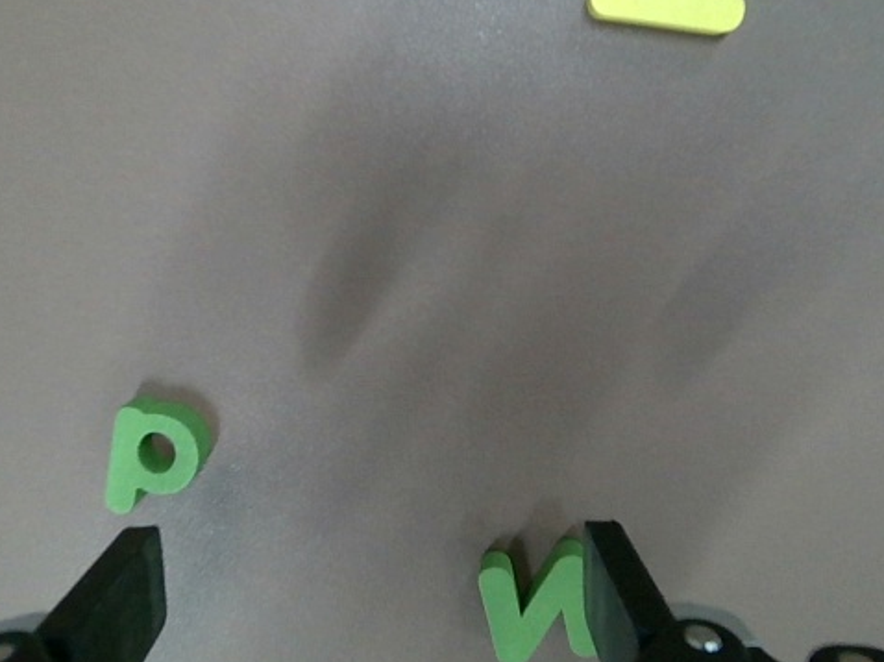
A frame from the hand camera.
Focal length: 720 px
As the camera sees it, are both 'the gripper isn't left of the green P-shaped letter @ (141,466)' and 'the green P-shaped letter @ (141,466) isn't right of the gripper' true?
Yes
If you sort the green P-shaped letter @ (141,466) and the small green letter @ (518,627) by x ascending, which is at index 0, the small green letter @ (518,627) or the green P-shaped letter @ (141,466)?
The green P-shaped letter
